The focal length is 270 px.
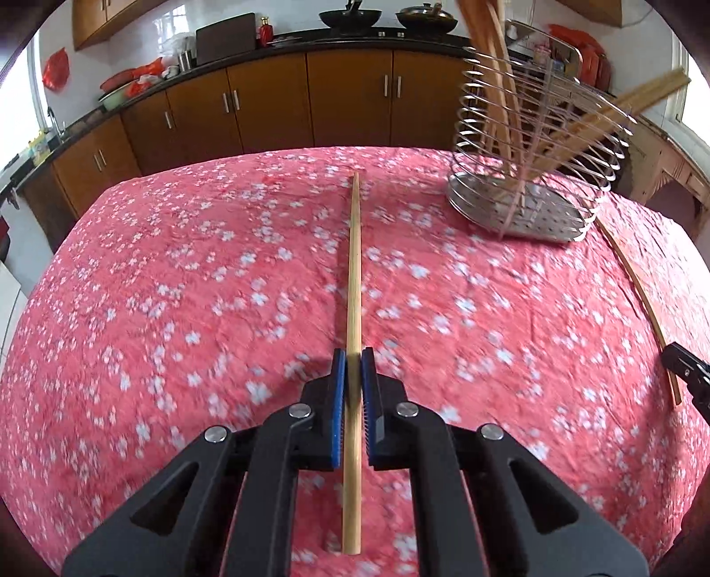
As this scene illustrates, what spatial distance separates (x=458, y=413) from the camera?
111 mm

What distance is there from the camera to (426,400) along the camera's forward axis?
116 mm

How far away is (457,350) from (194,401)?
138mm

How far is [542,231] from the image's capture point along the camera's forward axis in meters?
0.18

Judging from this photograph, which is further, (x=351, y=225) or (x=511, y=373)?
(x=351, y=225)

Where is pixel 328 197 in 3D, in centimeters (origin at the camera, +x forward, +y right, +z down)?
(21.6, -2.1, -7.5)

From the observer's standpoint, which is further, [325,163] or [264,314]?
[325,163]

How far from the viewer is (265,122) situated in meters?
1.10

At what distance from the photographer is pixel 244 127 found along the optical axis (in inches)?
43.58

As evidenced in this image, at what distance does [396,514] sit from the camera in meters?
0.08

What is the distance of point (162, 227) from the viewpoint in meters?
0.20

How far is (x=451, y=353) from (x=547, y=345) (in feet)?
0.21

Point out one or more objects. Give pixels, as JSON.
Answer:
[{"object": "wire utensil holder", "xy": [539, 151]}]

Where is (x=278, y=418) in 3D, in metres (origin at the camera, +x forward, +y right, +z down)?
(0.070, -0.022, 0.037)

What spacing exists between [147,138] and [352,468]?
1777mm

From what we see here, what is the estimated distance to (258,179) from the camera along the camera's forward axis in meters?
0.24

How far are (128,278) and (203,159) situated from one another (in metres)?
1.43

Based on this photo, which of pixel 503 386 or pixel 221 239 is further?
pixel 221 239
